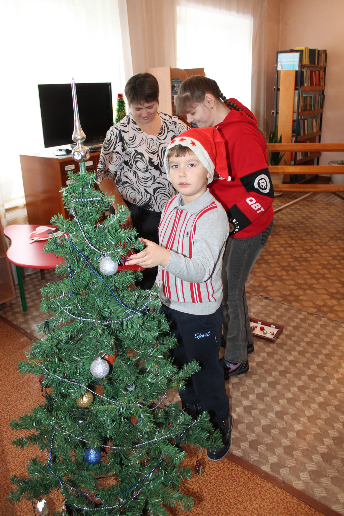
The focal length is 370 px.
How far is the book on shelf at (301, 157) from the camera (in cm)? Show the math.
Endpoints: (290, 156), (309, 156)
Real size: about 30.0 cm
Size in pixels = 309 - 290 = 19 px
Distance from the camera = focal length * real size / size in pixels = 370 * 30.0 / 19 = 584.2 cm
